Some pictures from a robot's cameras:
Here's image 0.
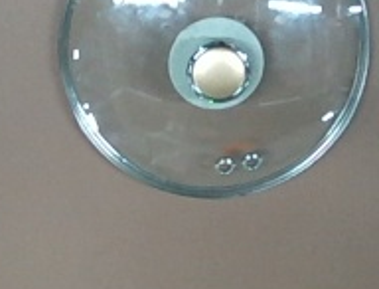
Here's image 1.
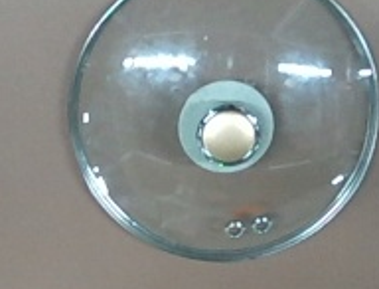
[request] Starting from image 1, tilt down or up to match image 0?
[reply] Down.
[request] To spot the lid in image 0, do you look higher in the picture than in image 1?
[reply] Yes.
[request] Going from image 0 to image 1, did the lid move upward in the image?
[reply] No.
